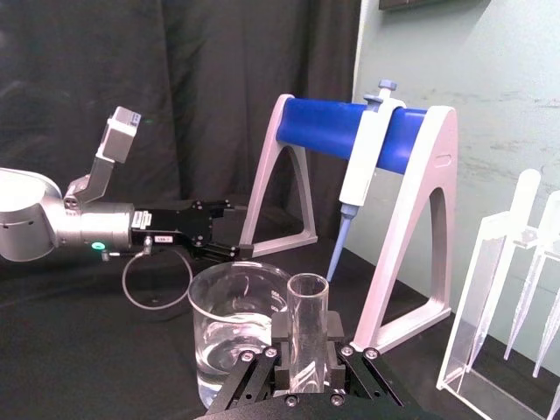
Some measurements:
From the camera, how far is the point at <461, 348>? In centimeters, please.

around 34.9 centimetres

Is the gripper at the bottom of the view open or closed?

Closed on a clear tube

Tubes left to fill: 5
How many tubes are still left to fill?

There are 5 tubes left to fill.

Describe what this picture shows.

A gripper holds a clear glass tube in front of a glass beaker on a dark surface, with another robot arm on the left, a pipette on a blue and white stand, and a clear rack on the right.

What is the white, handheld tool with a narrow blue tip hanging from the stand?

It is a pipette.

